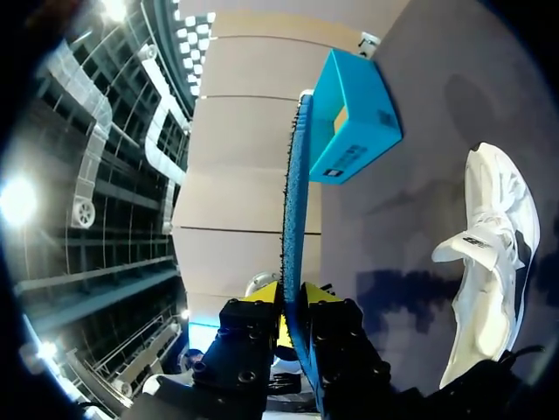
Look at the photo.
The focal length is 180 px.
Of the surface at (332, 189) and the surface at (344, 80), which one is farther from the camera?

surface at (332, 189)

The surface at (278, 120) is how far from the camera (m)?

1.71

Going by depth from the camera, is the surface at (181, 117) the nearer one relative to the surface at (185, 180)? (yes/no)

No

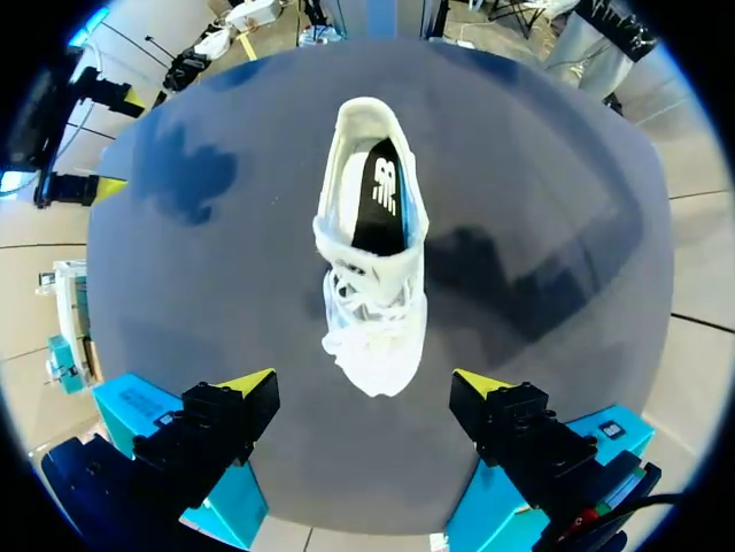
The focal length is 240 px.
Of the shoe near (373, 332) and the surface at (310, 91), which one is farther from the camera?

surface at (310, 91)

The surface at (221, 399) is how far from the camera (m)?

0.07

Going by depth from the camera, is the surface at (276, 209) the nearer one relative to the dark insole near (378, 206)? (yes/no)

No

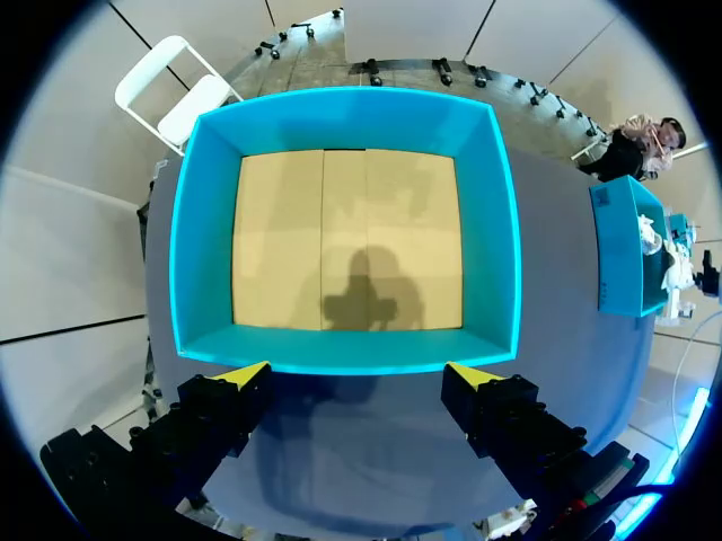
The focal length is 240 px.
Of the shoebox near (496, 227) and the surface at (382, 457), which one is farther from the camera?

surface at (382, 457)

The surface at (212, 210) is how far from the camera (m)?

0.27

Going by depth from the camera, is the surface at (202, 184) the nearer one relative to the surface at (423, 468)? (yes/no)

Yes

